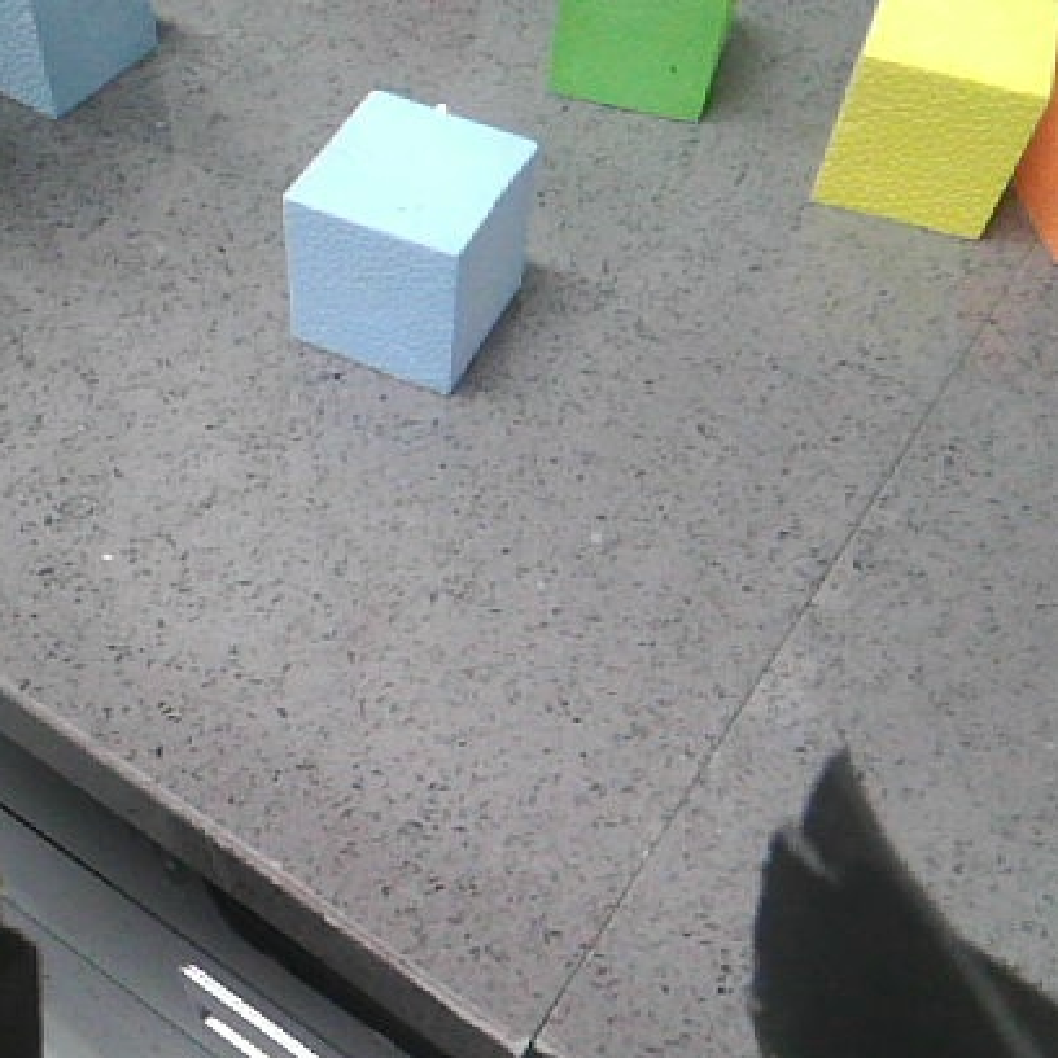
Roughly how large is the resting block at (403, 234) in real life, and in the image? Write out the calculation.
Actual size ≈ 8.1 cm
Edges: (361, 362), (444, 113)
Size in pixels = √((444 − 361)² + (362 − 113)²) = 262 px
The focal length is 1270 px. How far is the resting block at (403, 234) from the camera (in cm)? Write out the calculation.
Distance = focal length × actual size ÷ size in pixels = 1270 × 8.1 ÷ 262 = 39.3 cm
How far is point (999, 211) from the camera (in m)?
0.470
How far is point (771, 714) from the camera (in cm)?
35.3
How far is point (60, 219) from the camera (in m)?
0.468
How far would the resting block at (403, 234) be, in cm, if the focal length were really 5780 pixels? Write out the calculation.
Distance = focal length × actual size ÷ size in pixels = 5780 × 8.1 ÷ 262 = 178.7 cm
